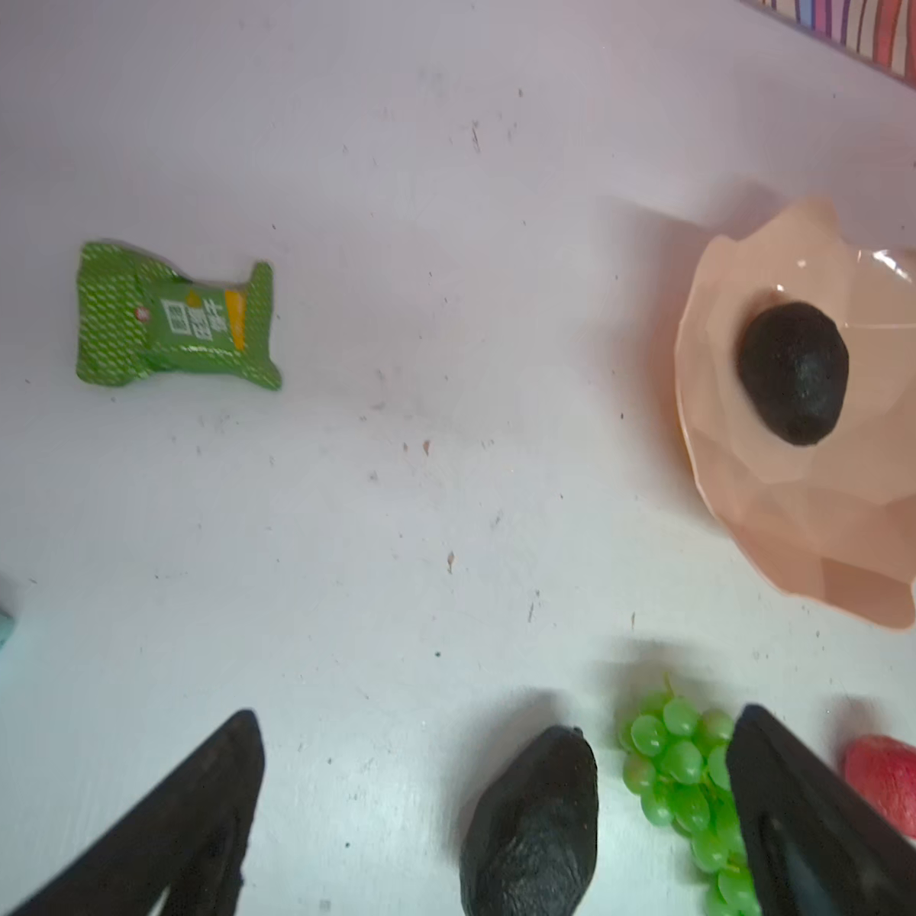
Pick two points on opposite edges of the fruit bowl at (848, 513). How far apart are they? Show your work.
Physical size ≈ 23.3 cm
Edge pixels: (746, 238), (915, 580)
Apparent size = √((915 - 746)² + (580 - 238)²) = 381 px
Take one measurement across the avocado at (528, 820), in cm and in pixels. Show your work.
Physical size ≈ 6.1 cm
Edge pixels: (471, 820), (596, 820)
Apparent size = 596 - 471 = 125 px
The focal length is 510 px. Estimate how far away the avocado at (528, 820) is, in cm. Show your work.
Depth = focal length · physical size / apparent size = 510 · 6.1 / 125 = 24.9 cm
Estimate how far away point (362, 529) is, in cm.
28.4
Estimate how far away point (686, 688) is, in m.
0.324
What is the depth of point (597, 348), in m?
0.346
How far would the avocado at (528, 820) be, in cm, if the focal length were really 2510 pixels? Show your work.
Depth = focal length · physical size / apparent size = 2510 · 6.1 / 125 = 122.5 cm
